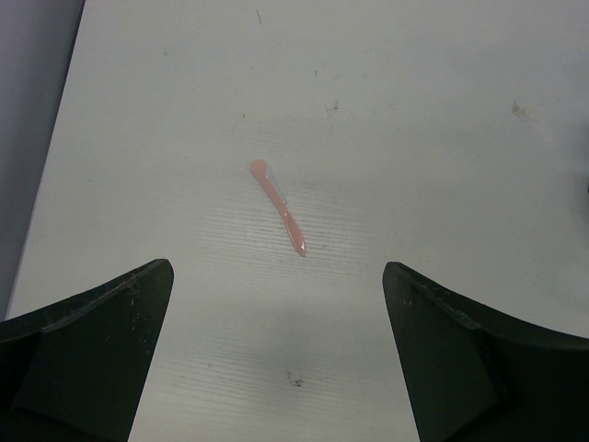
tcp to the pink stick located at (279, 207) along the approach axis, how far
~6.2 in

